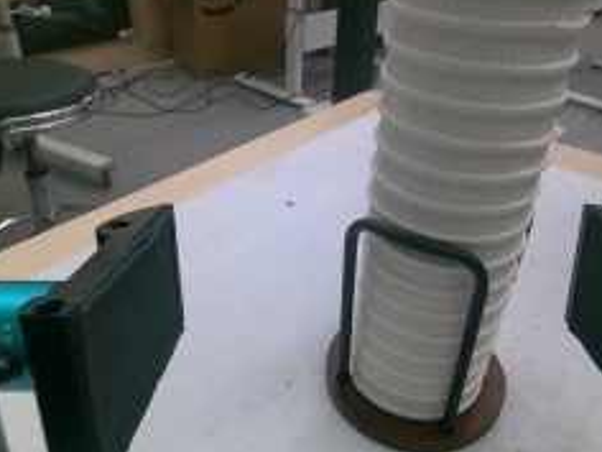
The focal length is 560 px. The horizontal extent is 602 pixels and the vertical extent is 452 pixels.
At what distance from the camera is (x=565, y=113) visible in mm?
2520

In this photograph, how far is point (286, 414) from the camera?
0.315m

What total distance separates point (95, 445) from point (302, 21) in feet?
7.727

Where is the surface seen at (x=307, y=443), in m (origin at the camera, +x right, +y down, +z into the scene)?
(0.004, 0.118, 0.300)

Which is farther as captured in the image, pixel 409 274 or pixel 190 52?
pixel 190 52

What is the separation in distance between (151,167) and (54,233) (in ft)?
4.900

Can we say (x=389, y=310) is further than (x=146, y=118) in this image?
No

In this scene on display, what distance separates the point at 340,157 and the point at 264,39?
2331mm

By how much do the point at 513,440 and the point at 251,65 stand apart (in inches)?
105.47

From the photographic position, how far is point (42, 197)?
4.053ft

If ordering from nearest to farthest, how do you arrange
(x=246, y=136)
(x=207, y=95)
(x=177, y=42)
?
(x=246, y=136) < (x=207, y=95) < (x=177, y=42)

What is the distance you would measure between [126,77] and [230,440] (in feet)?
8.705

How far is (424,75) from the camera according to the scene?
0.210m

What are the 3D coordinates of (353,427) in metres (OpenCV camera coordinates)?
(0.030, 0.113, 0.309)

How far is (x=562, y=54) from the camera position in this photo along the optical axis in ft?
0.662

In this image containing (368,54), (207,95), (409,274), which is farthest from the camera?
(207,95)

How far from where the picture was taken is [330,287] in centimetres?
41.3

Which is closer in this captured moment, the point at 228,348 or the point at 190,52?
the point at 228,348

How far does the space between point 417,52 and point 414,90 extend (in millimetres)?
15

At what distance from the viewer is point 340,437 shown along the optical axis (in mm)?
303

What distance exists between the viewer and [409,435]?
293 mm

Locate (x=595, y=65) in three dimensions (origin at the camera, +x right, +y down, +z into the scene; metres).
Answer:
(1.722, -0.939, 3.150)

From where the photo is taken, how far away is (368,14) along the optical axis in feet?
4.667
